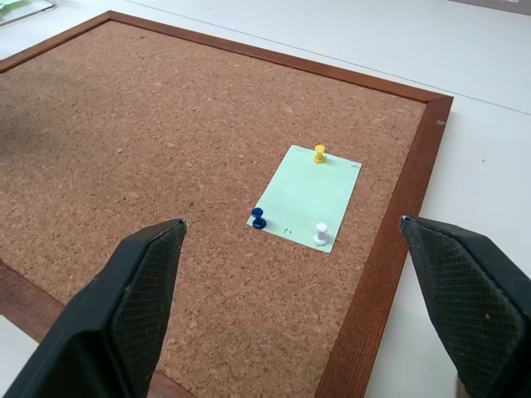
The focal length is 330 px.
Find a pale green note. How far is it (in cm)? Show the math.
Position in the image: (307, 194)
Endpoints: (268, 185), (346, 208)
Apparent size = √((346 - 268)² + (208 - 185)²) = 81 px
Real size ≈ 5.0 cm
Depth = focal length × real size / apparent size = 330 × 5.0 / 81 = 20.4 cm
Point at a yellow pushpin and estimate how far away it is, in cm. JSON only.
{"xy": [319, 157], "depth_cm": 21.8}
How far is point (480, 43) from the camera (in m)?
0.35
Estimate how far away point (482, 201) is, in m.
0.21
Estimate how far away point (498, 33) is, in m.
0.37
